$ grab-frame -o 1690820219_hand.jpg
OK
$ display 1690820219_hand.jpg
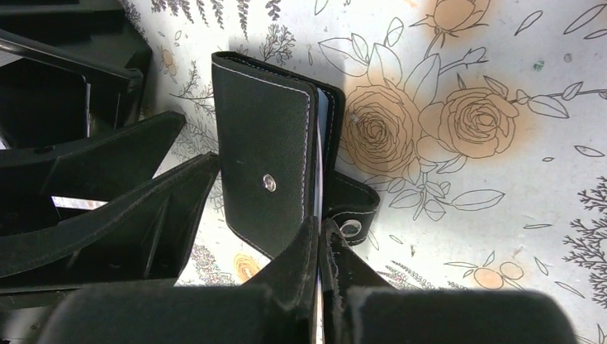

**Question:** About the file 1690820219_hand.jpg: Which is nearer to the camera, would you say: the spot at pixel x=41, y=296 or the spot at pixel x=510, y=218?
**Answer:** For the spot at pixel x=41, y=296 versus the spot at pixel x=510, y=218, closer to the camera is the spot at pixel x=510, y=218.

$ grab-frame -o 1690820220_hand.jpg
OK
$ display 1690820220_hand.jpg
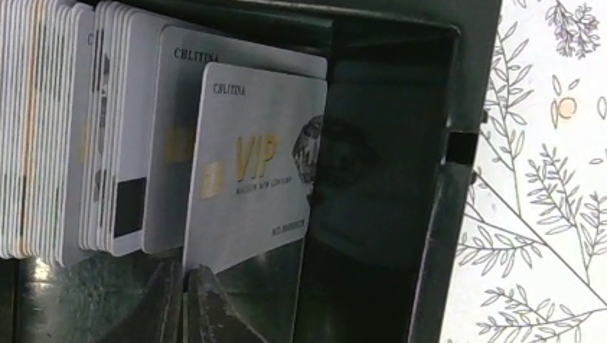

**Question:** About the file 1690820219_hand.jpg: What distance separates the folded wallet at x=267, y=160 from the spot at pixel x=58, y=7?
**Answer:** The folded wallet at x=267, y=160 and the spot at pixel x=58, y=7 are 15.6 cm apart.

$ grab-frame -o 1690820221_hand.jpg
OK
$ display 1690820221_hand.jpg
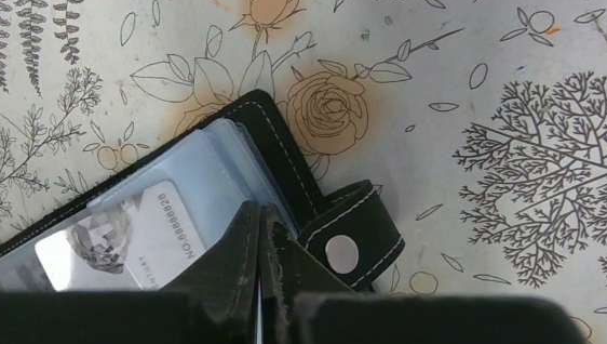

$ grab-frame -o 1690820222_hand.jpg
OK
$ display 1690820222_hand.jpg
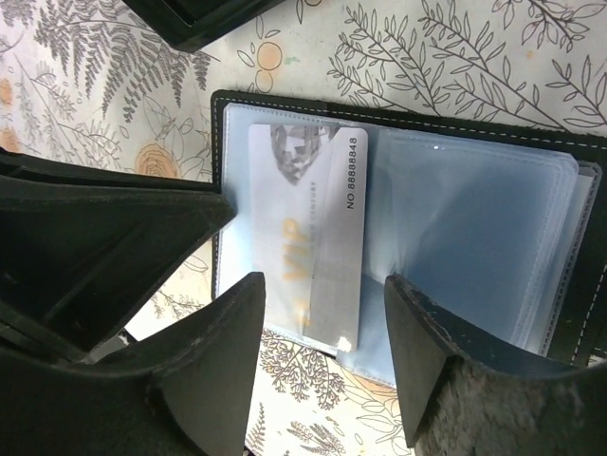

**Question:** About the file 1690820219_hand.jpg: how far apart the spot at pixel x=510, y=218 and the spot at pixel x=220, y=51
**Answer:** The spot at pixel x=510, y=218 and the spot at pixel x=220, y=51 sit about 15.6 cm from each other.

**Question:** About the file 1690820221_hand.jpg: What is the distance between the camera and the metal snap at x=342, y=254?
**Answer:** Looking through the camera, the metal snap at x=342, y=254 is about 14.3 cm away.

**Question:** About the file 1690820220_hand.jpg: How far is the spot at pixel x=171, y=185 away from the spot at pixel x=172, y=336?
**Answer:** Taking depth into account, the spot at pixel x=171, y=185 and the spot at pixel x=172, y=336 are 5.8 cm apart.

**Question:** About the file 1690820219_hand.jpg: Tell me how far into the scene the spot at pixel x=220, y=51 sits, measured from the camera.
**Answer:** The range from the camera to the spot at pixel x=220, y=51 is 18.8 cm.

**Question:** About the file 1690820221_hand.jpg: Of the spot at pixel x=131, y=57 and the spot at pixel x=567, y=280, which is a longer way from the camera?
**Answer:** From the camera's viewpoint, the farther of the spot at pixel x=131, y=57 and the spot at pixel x=567, y=280 is the spot at pixel x=131, y=57.

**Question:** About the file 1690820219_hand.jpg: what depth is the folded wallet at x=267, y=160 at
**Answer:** The depth of the folded wallet at x=267, y=160 is 17.4 cm.

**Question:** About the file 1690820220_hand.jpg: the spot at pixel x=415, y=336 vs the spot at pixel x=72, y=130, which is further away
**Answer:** Of the spot at pixel x=415, y=336 and the spot at pixel x=72, y=130, the more distant from the viewpoint is the spot at pixel x=415, y=336.

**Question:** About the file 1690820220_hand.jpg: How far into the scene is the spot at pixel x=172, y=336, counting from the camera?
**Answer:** The depth at the spot at pixel x=172, y=336 is 9.3 cm.

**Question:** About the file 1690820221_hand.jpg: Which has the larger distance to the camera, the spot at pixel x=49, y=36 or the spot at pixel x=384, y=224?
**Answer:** Between the spot at pixel x=384, y=224 and the spot at pixel x=49, y=36, the one that lies farther from the camera is the spot at pixel x=49, y=36.

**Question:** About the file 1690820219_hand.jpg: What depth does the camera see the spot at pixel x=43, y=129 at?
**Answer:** In camera coordinates, the spot at pixel x=43, y=129 has a depth of 28.1 cm.

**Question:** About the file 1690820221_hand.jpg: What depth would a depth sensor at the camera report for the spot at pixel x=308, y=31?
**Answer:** The image puts the spot at pixel x=308, y=31 at a depth of 14.3 cm.

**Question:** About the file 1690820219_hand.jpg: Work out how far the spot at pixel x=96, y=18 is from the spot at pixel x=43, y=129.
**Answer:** The 3D distance between the spot at pixel x=96, y=18 and the spot at pixel x=43, y=129 comes to 10.9 cm.

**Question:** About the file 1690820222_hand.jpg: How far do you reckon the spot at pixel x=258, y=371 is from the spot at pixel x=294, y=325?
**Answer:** The segment joining the spot at pixel x=258, y=371 and the spot at pixel x=294, y=325 has a length of 5.2 cm.

